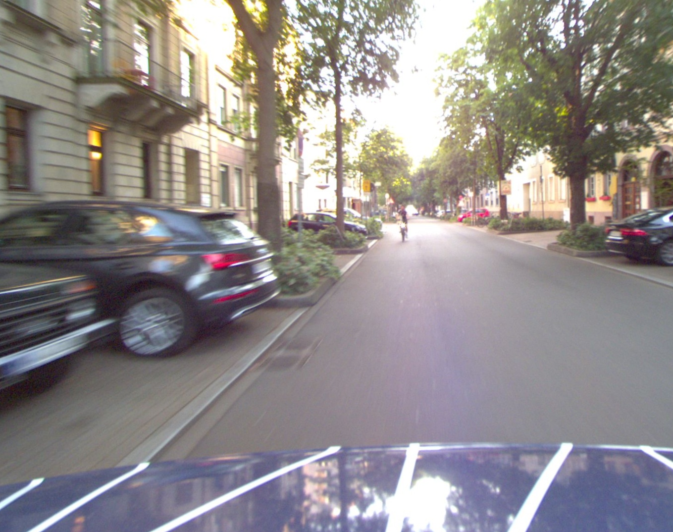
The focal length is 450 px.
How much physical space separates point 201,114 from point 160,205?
4316mm

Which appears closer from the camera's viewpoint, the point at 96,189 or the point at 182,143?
the point at 96,189

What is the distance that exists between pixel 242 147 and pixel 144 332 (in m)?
19.2

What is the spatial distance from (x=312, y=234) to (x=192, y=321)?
43.6 ft

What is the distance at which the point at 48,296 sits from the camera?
410cm

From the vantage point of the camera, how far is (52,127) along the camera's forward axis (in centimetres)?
1127

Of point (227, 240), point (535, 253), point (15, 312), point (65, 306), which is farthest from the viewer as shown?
point (535, 253)

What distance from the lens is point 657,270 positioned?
379 inches

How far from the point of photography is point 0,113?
10.5 metres

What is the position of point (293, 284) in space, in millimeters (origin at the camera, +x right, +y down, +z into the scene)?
(-639, 274, 7973)

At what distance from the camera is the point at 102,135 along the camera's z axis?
13.5 m

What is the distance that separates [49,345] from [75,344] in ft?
0.75

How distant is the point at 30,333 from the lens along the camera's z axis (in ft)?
12.0

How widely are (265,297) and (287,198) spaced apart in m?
25.5

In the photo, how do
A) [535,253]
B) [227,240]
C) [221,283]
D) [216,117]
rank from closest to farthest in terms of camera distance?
[221,283] < [227,240] < [535,253] < [216,117]

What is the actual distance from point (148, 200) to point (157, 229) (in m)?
10.8

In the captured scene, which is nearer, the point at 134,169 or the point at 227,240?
the point at 227,240

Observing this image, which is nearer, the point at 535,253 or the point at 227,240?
the point at 227,240

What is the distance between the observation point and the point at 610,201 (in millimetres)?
23131

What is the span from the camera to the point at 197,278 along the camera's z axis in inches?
199

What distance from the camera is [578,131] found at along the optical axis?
40.6ft

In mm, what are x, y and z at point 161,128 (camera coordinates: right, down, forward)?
(-5516, -4598, 15631)

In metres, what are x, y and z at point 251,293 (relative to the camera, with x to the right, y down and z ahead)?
(-0.89, 0.29, 5.46)
